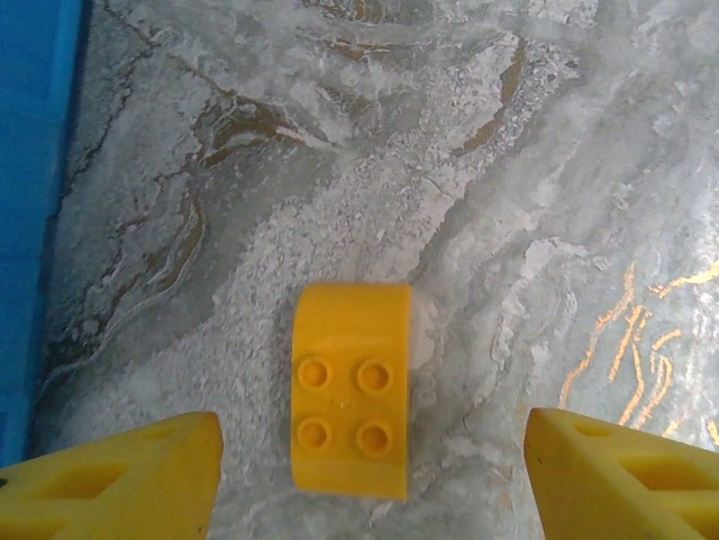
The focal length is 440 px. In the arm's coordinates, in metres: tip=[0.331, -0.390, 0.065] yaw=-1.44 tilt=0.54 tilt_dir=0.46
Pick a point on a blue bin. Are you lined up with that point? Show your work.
Blue bin: at (34, 169)
Where the gripper would land: (388, 409)
Gap right in the image ≈ -0.097 m
Gap up in the image ≈ 0.065 m
Image right, in the arm's axes = (cos(yaw), sin(yaw)) = (cos(-1.44), sin(-1.44)) = (0.130, -0.991)
Image up, in the arm's axes = (-sin(yaw), cos(yaw)) = (0.991, 0.130)
Move = gap right · image right + gap up · image up = -0.097 · (0.130, -0.991) + 0.065 · (0.991, 0.130) = (0.052, 0.105) m
Target = tip + move = (0.331, -0.390) + (0.052, 0.105) = (0.383, -0.285) m
Distance to move = √(0.052² + 0.105²) = 0.117 m
Lined up (within 0.02 m)? 0.117 ≥ 0.02, so no
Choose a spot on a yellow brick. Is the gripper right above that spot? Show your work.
Yellow brick: at (352, 388)
Where the gripper would land: (388, 409)
Gap right in the image ≈ -0.009 m
Gap up in the image ≈ 0.005 m
Image right, in the arm's axes = (cos(yaw), sin(yaw)) = (cos(-1.44), sin(-1.44)) = (0.130, -0.991)
Image up, in the arm's axes = (-sin(yaw), cos(yaw)) = (0.991, 0.130)
Move = gap right · image right + gap up · image up = -0.009 · (0.130, -0.991) + 0.005 · (0.991, 0.130) = (0.004, 0.010) m
Target = tip + move = (0.331, -0.390) + (0.004, 0.010) = (0.335, -0.380) m
Distance to move = √(0.004² + 0.010²) = 0.011 m
Lined up (within 0.02 m)? 0.011 < 0.02, so yes
